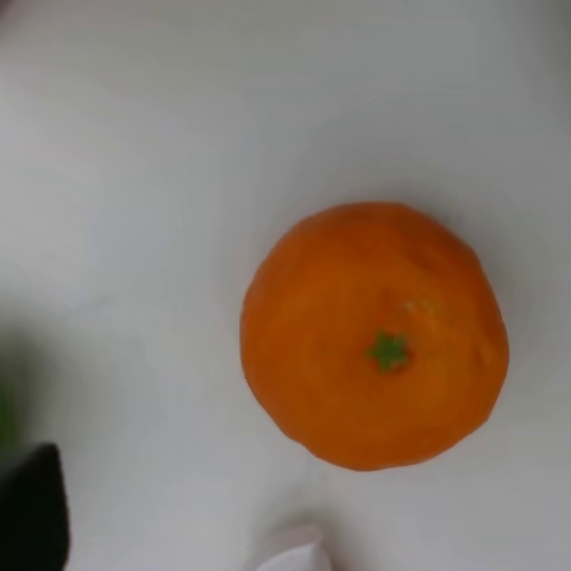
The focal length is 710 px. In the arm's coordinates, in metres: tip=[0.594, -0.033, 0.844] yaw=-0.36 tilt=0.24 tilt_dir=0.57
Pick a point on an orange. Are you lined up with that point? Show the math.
Orange: pixel (375, 336)
Where the gripper would land: (293, 356)
Error right in the picture ≈ 0.020 m
Error up in the picture ≈ 0.006 m
Picture right, in the arm's axes = (cos(yaw), sin(yaw)) = (cos(-0.36), sin(-0.36)) = (0.936, -0.352)
Picture up, in the arm's axes = (-sin(yaw), cos(yaw)) = (0.352, 0.936)
Move = error right * picture right + error up * picture up = 0.020 * (0.936, -0.352) + 0.006 * (0.352, 0.936) = (0.021, -0.001) m
Goal = tip + move = (0.594, -0.033) + (0.021, -0.001) = (0.615, -0.034) m
Length of the move = sqrt(0.021^2 + (-0.001)^2) = 0.021 m
Lined up (within 0.02 m)? 0.021 >= 0.02, so no
